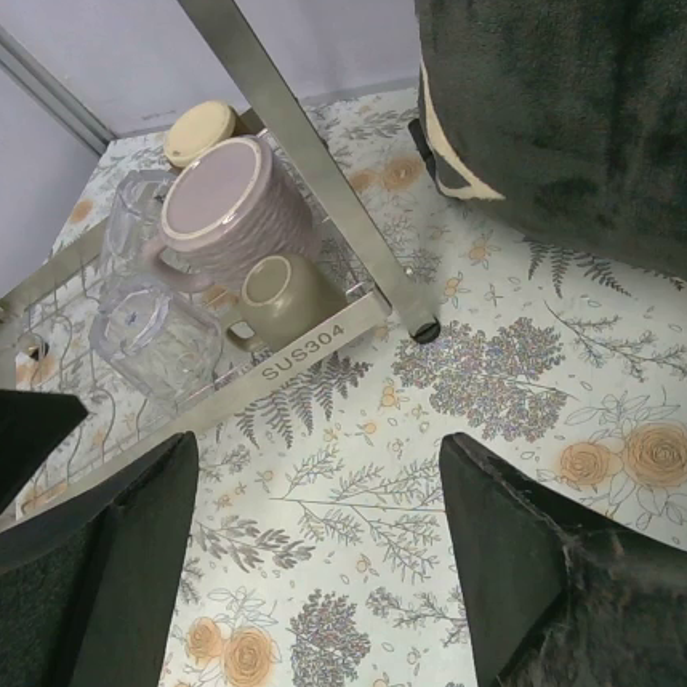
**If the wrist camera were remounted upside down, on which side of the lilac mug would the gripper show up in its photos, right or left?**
left

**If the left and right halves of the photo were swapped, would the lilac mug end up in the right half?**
yes

